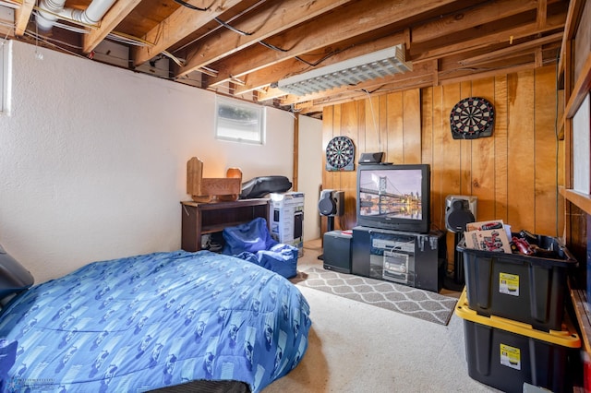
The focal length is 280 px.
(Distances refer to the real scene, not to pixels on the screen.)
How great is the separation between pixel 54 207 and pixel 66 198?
113mm

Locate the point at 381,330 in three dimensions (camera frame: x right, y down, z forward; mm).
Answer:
(697, 1084, 2242)

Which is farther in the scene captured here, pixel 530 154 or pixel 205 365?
pixel 530 154

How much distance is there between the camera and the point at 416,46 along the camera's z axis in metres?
2.78

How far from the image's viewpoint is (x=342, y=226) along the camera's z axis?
4.40 metres

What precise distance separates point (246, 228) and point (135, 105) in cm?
190

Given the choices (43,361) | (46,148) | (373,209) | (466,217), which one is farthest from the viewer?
(373,209)

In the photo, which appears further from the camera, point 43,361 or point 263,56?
point 263,56

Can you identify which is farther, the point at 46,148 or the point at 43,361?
the point at 46,148

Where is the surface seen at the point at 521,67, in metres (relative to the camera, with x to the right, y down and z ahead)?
(2.42, -1.38, 2.98)

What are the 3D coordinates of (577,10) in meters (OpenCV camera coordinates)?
(1.38, -0.91, 1.36)

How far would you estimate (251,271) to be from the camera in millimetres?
2418

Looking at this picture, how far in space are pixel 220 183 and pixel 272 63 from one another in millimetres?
1527

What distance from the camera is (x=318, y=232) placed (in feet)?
18.6

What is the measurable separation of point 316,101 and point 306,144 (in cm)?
100

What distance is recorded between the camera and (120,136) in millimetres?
2896

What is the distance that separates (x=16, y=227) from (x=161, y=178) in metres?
1.28

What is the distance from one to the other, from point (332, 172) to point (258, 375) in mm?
3389

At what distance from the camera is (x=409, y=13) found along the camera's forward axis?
75.1 inches

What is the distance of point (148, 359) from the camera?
142cm

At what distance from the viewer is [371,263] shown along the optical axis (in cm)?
340

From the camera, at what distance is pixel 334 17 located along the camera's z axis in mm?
2281

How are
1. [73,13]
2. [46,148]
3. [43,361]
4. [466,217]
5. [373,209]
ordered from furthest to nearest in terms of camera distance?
1. [373,209]
2. [466,217]
3. [46,148]
4. [73,13]
5. [43,361]
